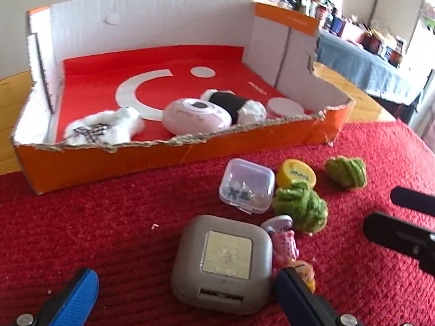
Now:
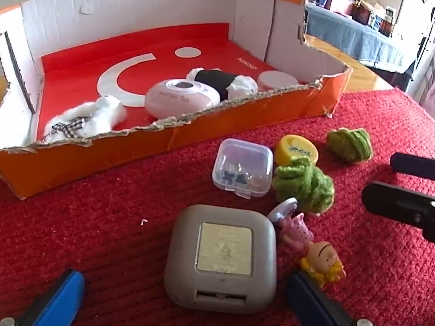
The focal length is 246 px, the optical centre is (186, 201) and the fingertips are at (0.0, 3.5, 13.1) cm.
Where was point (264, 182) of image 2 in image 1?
[265, 200]
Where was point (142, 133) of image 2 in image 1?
[162, 146]
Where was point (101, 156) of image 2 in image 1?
[120, 163]
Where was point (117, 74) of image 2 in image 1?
[135, 87]
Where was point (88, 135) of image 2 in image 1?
[113, 142]
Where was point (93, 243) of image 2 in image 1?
[106, 241]
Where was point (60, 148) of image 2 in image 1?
[86, 150]
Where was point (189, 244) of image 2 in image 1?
[196, 248]
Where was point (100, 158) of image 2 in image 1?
[118, 165]
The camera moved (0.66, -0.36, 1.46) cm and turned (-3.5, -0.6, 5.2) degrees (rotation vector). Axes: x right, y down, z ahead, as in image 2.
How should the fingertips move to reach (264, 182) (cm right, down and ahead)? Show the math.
Same point in image 1: (265, 200)
Lens distortion: small
Corrected for the turn = (265, 200) rotated by (3.5, 0.6, -5.2) degrees = (267, 178)
Shift in y = 178 − 182 = -4 px, too small to triangulate
Estimated depth ≈ 13.7 cm
Right of the camera ≈ 4.5 cm
Down from the camera ≈ -1.1 cm
From the fingertips = (right, down, depth) − fingertips = (4.5, -1.1, 13.7) − (0.0, 3.5, 13.1) = (4.5, -4.6, 0.6) cm
If I closed now, would that point be between the fingertips? no
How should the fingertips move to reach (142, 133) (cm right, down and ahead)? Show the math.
Same point in image 1: (162, 146)
Lens distortion: small
Corrected for the turn = (162, 146) rotated by (3.5, 0.6, -5.2) degrees = (159, 132)
Shift in x = 159 − 142 = 17 px
Pixels from centre = 159 − 186 = -27 px
Depth = (focal length × move right − pixels from centre × move ahead) / shift = (246 × 0.66 − (-27) × 1.46) / 17 = (162.36 − (-39.42)) / 17 = 201.78 / 17 = 11.9 cm
Right of the camera ≈ -2.2 cm
Down from the camera ≈ -3.4 cm
From the fingertips = (right, down, depth) − fingertips = (-2.2, -3.4, 11.9) − (0.0, 3.5, 13.1) = (-2.2, -6.9, -1.2) cm
If I closed now, would that point be between the fingertips? no
